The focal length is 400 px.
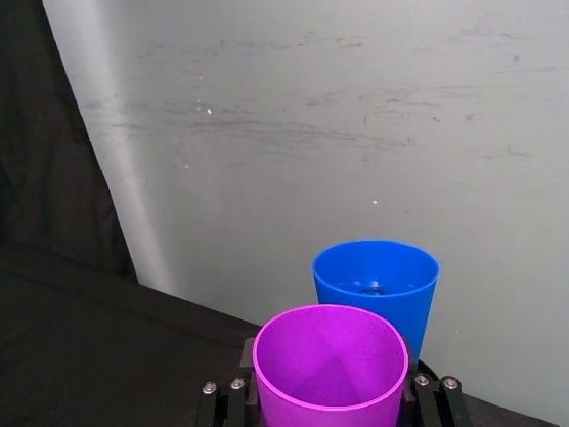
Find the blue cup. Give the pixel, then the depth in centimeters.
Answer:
(380,281), 22.8 centimeters

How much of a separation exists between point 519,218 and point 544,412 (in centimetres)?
34.1

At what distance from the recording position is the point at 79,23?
801mm

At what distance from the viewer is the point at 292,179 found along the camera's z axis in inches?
27.86

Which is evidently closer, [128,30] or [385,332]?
[385,332]

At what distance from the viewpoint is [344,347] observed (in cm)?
15.5

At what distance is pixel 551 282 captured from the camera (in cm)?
54.1

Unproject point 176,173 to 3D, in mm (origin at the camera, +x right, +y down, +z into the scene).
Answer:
(-228, -84, 861)

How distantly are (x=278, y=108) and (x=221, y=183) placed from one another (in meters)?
0.211

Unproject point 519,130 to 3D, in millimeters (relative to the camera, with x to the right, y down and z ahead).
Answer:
(294, -104, 494)

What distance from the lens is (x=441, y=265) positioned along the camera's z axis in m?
0.617

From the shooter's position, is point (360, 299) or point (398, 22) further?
point (398, 22)

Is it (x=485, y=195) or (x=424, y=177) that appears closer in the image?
(x=485, y=195)

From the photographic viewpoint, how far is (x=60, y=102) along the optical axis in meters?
0.782

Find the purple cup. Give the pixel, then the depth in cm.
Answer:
(329,377), 15.8 cm

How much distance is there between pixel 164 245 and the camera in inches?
38.97

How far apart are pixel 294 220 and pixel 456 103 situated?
1.116 feet

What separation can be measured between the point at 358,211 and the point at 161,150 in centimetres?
44.9

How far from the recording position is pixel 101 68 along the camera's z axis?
2.787ft
